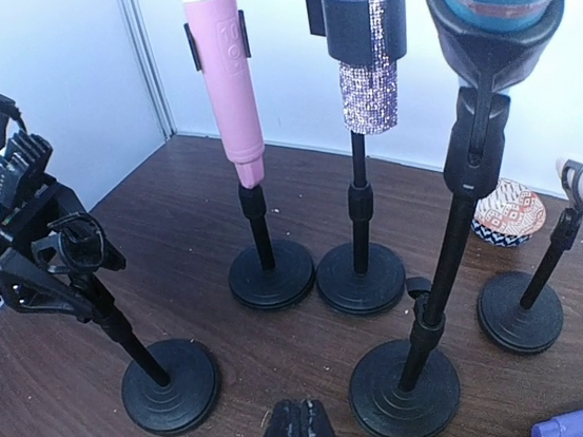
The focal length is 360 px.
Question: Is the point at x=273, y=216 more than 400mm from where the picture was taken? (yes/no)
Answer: yes

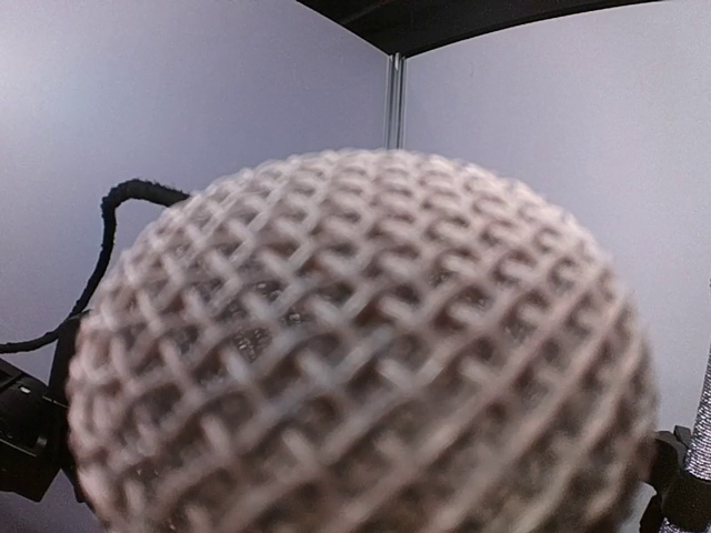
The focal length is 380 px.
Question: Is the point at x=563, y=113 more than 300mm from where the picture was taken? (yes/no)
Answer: yes

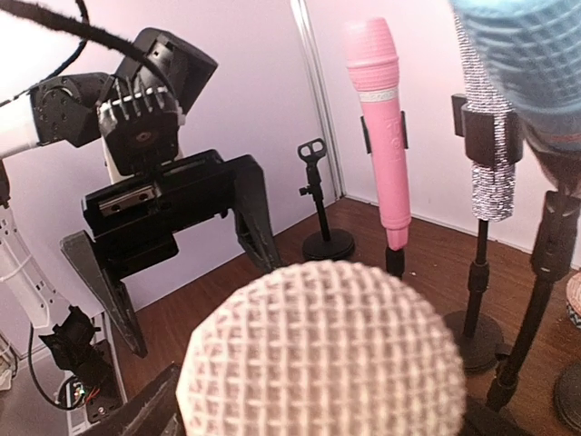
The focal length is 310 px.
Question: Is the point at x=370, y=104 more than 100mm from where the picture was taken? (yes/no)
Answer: yes

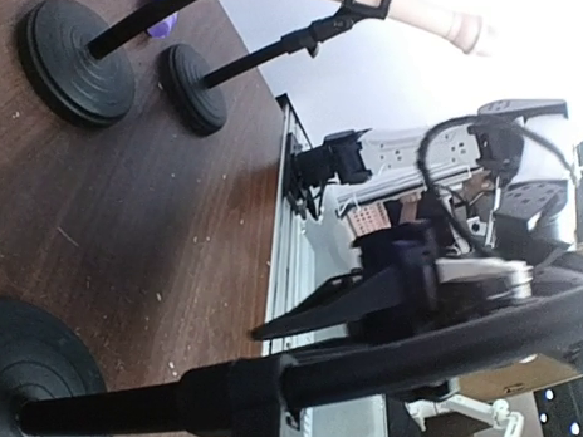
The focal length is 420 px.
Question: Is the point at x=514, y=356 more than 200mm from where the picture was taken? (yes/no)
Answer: no

